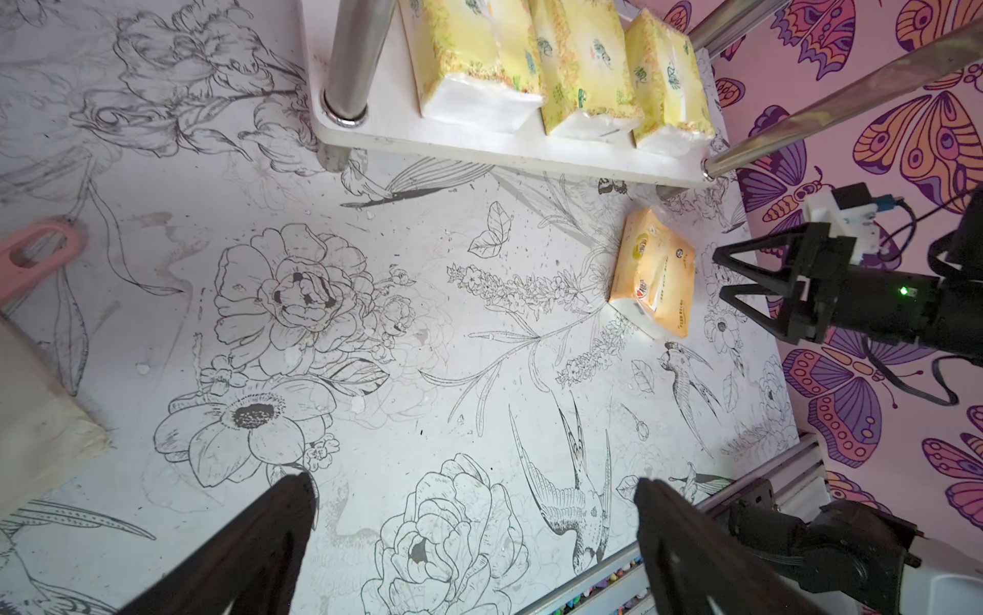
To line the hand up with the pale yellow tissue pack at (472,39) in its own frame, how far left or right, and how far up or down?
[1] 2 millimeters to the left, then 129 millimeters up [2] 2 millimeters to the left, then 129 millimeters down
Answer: [1] 2 millimeters to the left, then 129 millimeters up
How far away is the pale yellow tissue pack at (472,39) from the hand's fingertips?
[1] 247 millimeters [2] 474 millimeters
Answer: [1] 247 millimeters
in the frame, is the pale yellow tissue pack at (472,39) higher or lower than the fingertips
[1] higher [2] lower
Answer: [1] higher
